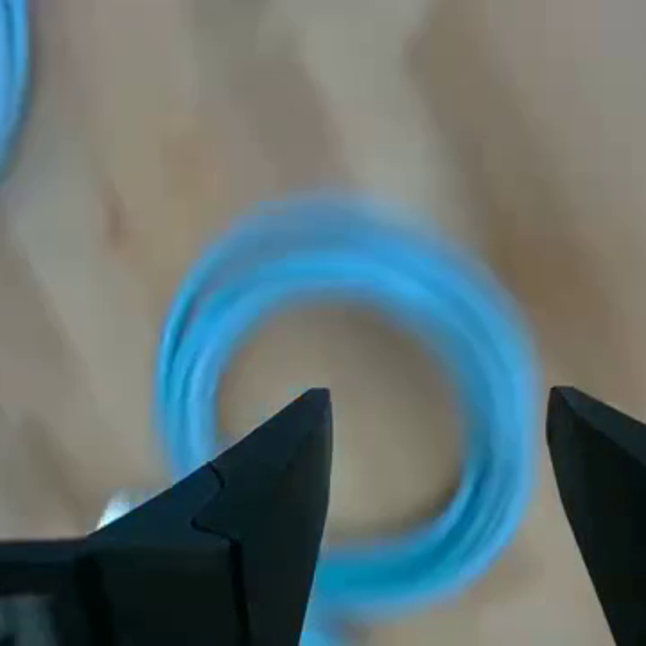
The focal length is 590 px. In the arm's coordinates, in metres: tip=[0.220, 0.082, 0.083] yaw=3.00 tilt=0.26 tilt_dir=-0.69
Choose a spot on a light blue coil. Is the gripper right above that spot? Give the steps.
Light blue coil: pixel (316, 250)
Where the gripper would land: (490, 316)
Error right in the picture ≈ -0.060 m
Error up in the picture ≈ 0.022 m
Picture right, in the arm's axes = (cos(yaw), sin(yaw)) = (cos(3.00), sin(3.00)) = (-0.990, 0.141)
Picture up, in the arm's axes = (-sin(yaw), cos(yaw)) = (-0.141, -0.990)
Move = error right × picture right + error up × picture up = -0.060 × (-0.990, 0.141) + 0.022 × (-0.141, -0.990) = (0.056, -0.030) m
Goal = tip + move = (0.220, 0.082) + (0.056, -0.030) = (0.276, 0.052) m
Length of the move = √(0.056² + (-0.030)²) = 0.064 m
Lined up (within 0.02 m)? 0.064 ≥ 0.02, so no
